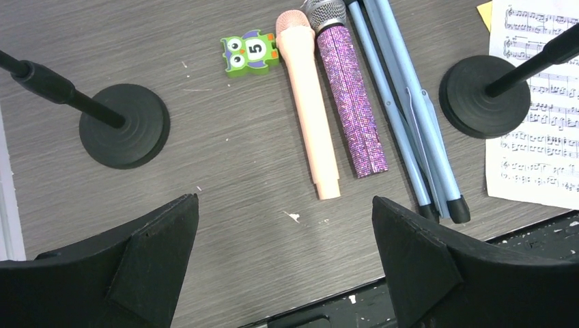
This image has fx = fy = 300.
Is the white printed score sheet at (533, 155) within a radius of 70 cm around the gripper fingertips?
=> Yes.
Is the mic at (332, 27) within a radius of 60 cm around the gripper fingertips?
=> Yes.
